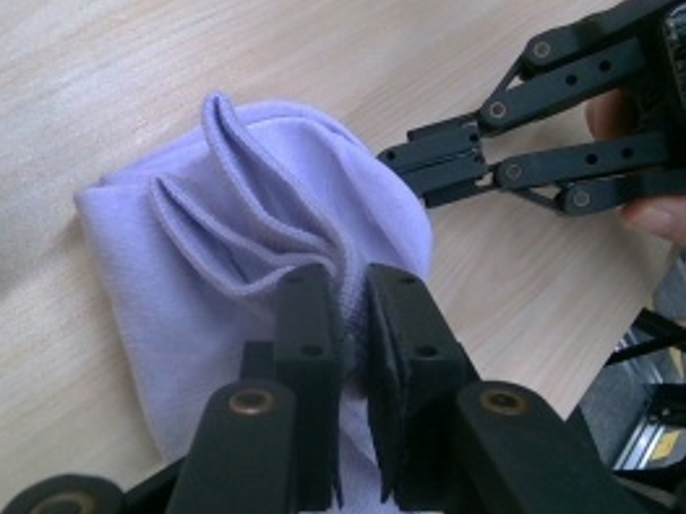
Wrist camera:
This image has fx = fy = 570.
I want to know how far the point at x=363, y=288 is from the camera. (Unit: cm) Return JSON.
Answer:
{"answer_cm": 11.0}
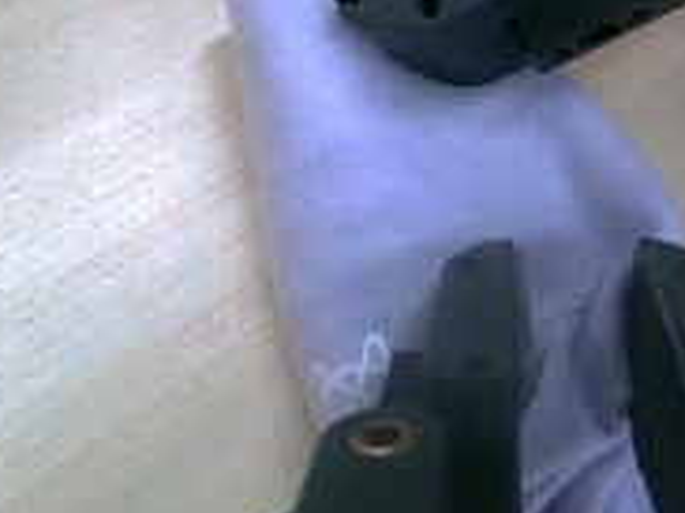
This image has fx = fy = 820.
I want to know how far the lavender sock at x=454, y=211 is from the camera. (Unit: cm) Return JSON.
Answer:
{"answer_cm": 9.4}
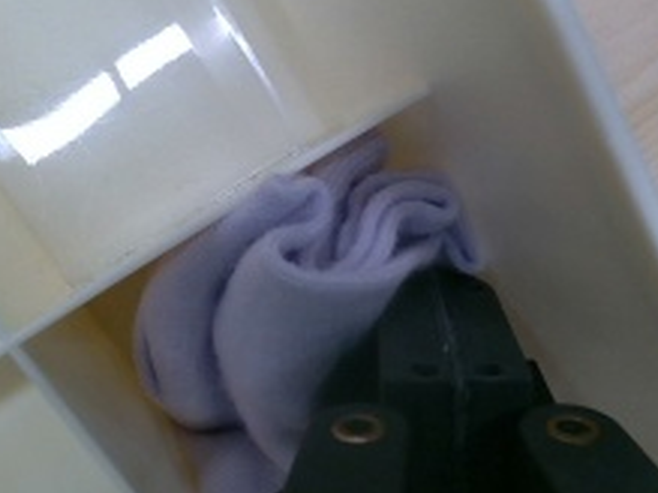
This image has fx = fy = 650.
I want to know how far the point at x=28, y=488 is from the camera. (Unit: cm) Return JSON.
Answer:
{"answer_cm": 11.7}
